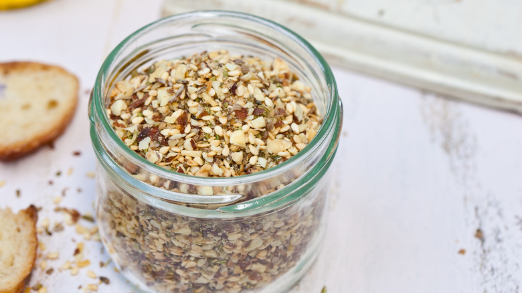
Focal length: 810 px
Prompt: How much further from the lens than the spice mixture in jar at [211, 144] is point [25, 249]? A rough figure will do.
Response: Around 4 centimetres.

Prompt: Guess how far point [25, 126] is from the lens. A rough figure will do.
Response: Around 30 centimetres.

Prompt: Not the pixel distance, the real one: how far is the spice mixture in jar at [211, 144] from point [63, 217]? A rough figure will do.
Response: Around 8 centimetres.

